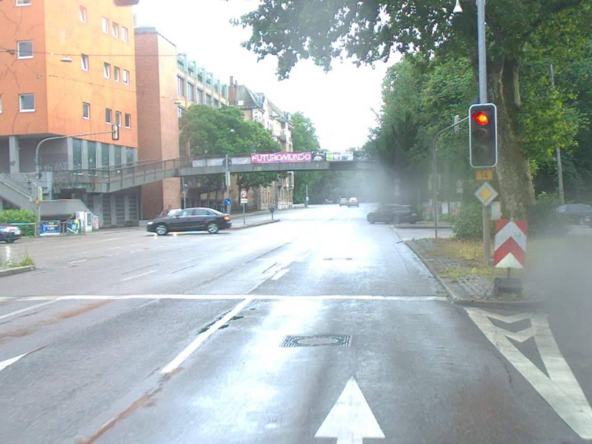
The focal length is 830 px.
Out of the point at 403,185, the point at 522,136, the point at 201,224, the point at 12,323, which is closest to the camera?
the point at 12,323

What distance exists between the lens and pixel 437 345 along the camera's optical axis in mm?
8997

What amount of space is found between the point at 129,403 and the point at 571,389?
12.2ft

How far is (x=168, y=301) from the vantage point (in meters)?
13.2

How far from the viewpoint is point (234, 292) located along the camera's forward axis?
14585 millimetres

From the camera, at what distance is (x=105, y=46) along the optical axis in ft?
250

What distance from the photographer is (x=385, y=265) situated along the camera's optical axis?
20.7m

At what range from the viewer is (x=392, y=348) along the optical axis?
8866mm

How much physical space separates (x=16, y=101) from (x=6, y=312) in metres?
57.7

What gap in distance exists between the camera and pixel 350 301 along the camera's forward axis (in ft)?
43.5

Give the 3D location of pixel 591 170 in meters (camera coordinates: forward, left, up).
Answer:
(65.21, -23.65, 3.91)

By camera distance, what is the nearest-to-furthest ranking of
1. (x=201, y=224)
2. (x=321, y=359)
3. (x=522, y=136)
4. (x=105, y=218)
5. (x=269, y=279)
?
(x=321, y=359)
(x=269, y=279)
(x=522, y=136)
(x=201, y=224)
(x=105, y=218)

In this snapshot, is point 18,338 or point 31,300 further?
point 31,300

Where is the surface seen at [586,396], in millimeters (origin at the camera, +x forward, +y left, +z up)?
(6740, -2390, -1375)

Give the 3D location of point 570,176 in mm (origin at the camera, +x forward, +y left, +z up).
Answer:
(63995, -21486, 3408)

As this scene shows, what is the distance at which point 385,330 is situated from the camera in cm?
1009

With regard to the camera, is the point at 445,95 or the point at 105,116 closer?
the point at 445,95

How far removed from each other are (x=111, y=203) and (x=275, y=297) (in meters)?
65.2

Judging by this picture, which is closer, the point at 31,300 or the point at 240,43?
the point at 31,300

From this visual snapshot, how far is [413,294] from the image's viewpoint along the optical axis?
46.8 ft

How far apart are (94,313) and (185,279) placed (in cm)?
515

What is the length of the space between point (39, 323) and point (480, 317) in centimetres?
589

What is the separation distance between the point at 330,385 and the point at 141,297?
752 centimetres
